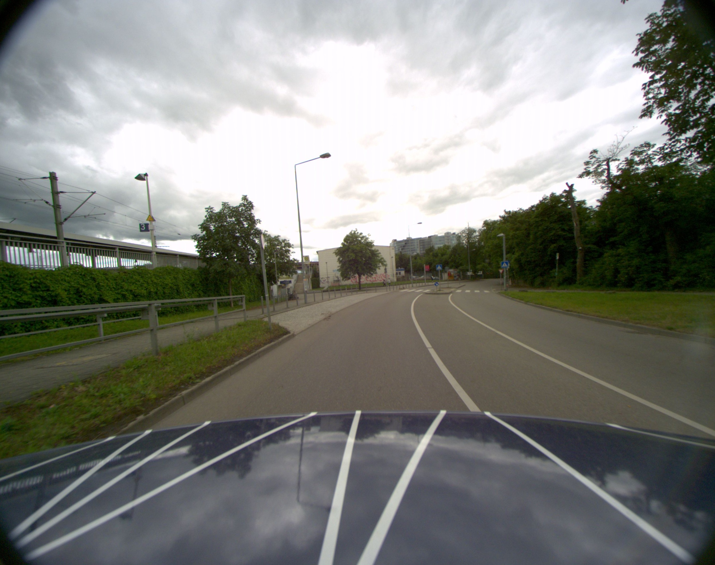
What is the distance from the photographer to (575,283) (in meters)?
23.3

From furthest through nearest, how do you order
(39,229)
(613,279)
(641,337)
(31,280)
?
1. (39,229)
2. (613,279)
3. (31,280)
4. (641,337)

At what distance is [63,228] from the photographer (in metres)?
18.4

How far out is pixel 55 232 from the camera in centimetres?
2172

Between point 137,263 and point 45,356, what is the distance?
9135 mm

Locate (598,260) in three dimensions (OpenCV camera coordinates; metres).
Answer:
(21.21, -2.20, 22.22)

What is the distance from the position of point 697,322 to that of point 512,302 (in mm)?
9799

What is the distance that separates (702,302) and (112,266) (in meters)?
25.3

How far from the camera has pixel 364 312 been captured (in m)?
13.3

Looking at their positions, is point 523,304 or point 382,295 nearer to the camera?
point 523,304

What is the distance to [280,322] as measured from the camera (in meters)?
10.8

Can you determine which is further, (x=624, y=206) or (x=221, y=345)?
(x=624, y=206)

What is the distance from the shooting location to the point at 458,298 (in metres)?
20.5

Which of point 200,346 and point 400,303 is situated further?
point 400,303

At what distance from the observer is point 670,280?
16057 mm

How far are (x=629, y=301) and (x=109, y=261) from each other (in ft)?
79.7

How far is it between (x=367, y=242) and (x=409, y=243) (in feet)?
23.8

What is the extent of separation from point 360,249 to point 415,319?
3153 cm

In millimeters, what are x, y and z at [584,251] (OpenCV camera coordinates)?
(19764, -2937, 22022)

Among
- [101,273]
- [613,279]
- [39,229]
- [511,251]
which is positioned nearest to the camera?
[101,273]

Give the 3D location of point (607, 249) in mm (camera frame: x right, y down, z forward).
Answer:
(21540, -3135, 21798)

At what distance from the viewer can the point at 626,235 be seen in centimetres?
1956

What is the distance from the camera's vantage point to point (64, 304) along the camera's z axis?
8.87 metres
